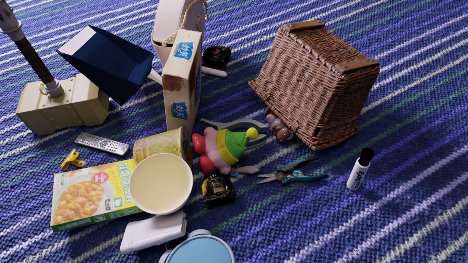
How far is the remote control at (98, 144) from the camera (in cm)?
78.3
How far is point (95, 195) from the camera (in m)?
0.664
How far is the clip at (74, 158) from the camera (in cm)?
75.1
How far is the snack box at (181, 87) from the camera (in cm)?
74.8
